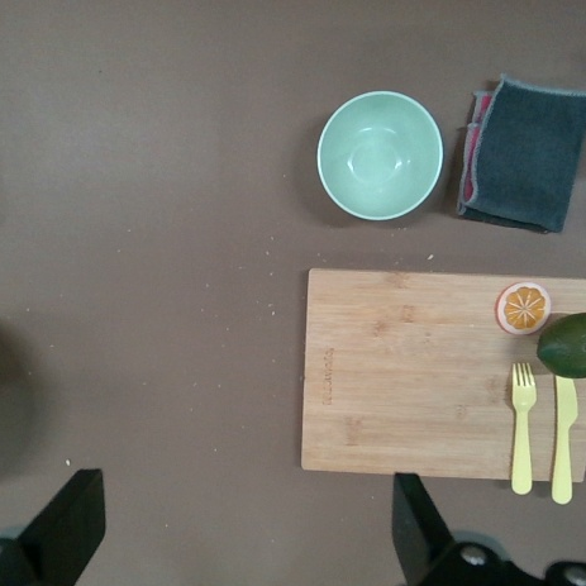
The gripper's remaining advance to be level with the cutting board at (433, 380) is 37.7cm.
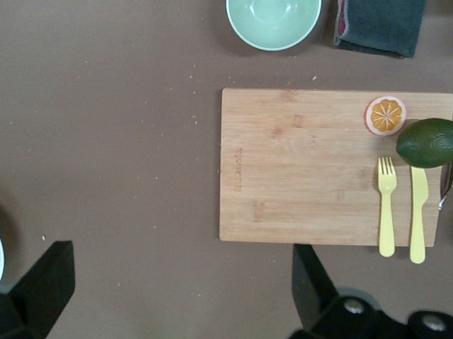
The gripper's remaining advance to be level with the orange slice is 36.0cm.
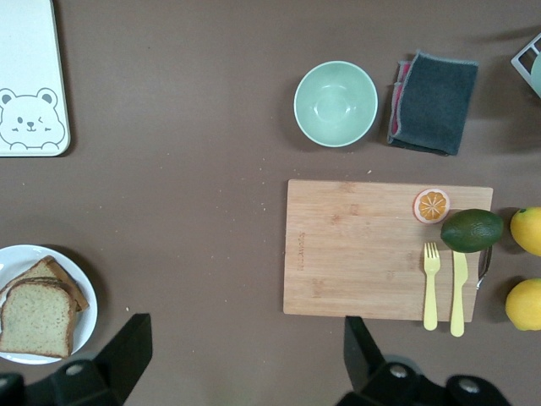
The gripper's remaining advance to be level with the cutting board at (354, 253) is 37.9cm.
